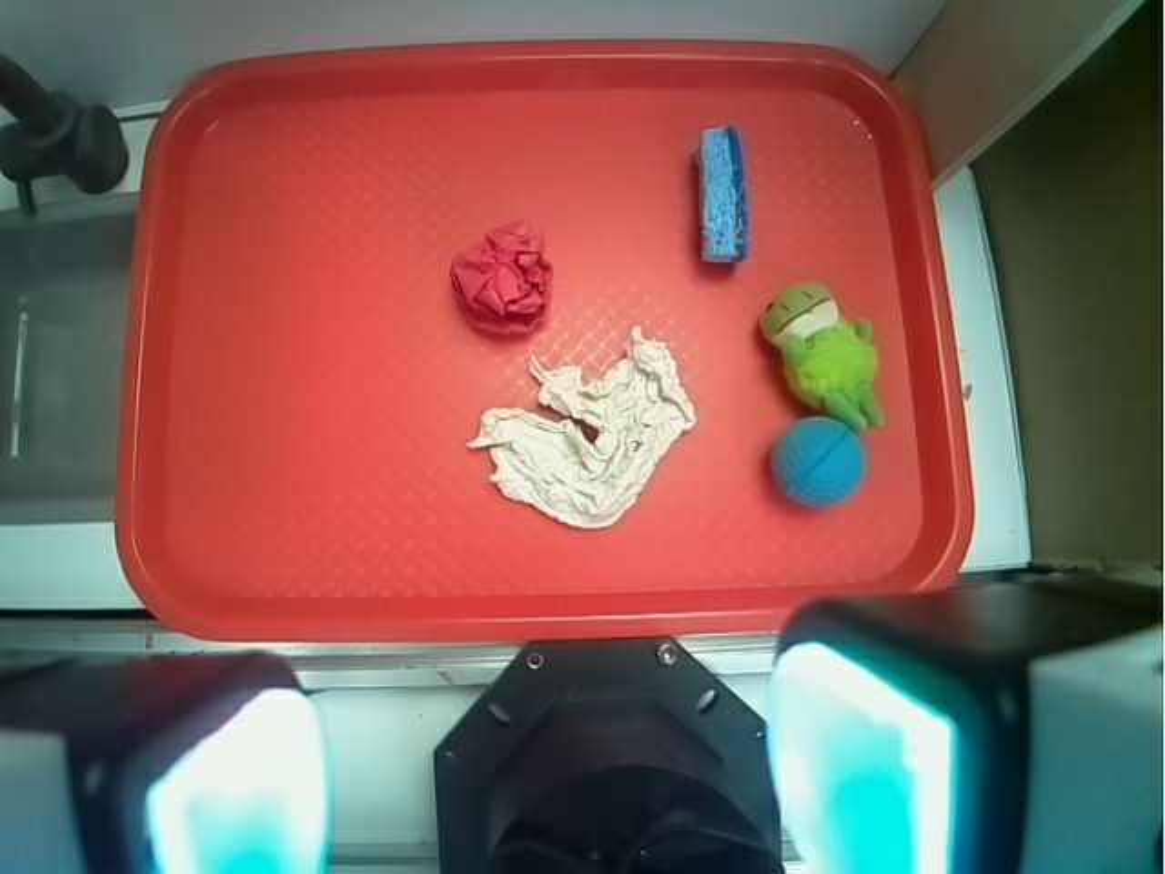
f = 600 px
Operator: Where the toy @ (x=825, y=352) currently is, that's where the ball @ (x=818, y=459) should go; what's the move in the camera's left/right, up/down and forward/back directions?
Robot: 0.8 cm right, then 4.9 cm up, then 1.1 cm forward.
Operator: if the fingers only open to 9 cm, is the ball too wide for them? (yes/no)
Robot: No.
